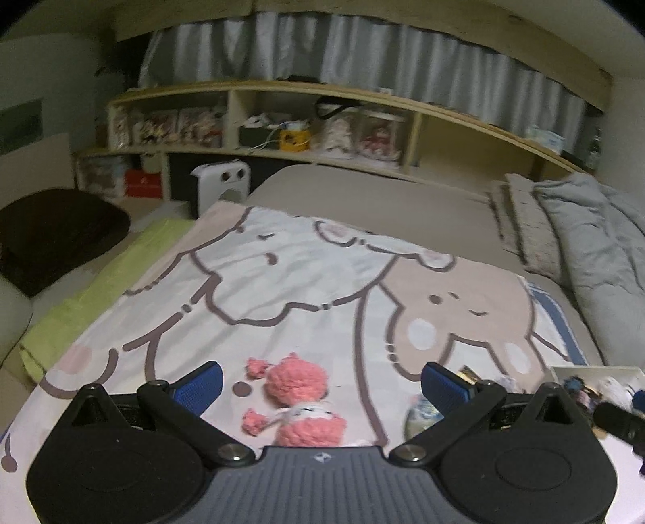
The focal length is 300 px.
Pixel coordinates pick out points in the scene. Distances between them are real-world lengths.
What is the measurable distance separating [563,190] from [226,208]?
896 mm

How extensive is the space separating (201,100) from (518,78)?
4.775ft

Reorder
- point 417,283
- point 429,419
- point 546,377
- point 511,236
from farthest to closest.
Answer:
point 511,236, point 417,283, point 546,377, point 429,419

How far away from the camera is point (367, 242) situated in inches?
22.94

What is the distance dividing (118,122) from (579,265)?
1.865 meters

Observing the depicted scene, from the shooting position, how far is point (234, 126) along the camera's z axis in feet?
3.364

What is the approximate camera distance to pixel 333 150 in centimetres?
107.3

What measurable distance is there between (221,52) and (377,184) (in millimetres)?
1067

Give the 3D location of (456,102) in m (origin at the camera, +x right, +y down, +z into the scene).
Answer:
(0.601, -0.862, 1.041)

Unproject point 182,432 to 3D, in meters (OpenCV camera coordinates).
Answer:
(-0.036, 0.036, 0.067)

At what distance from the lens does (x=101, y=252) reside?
822 millimetres

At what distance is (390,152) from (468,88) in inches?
21.52

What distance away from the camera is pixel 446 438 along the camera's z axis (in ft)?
0.213

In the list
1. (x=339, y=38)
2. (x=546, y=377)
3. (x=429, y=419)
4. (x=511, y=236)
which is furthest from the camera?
(x=339, y=38)

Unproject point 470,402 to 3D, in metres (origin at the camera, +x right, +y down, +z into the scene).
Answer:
(0.045, 0.033, 0.080)

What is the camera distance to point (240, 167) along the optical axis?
3.325 feet

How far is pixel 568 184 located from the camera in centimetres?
60.6

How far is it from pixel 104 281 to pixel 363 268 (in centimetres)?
57.9

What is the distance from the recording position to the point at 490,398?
0.080 meters

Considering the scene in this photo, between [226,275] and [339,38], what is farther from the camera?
[339,38]

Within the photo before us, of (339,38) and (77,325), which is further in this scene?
(339,38)

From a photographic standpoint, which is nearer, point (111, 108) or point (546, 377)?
point (546, 377)

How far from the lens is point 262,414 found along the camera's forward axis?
0.268 meters
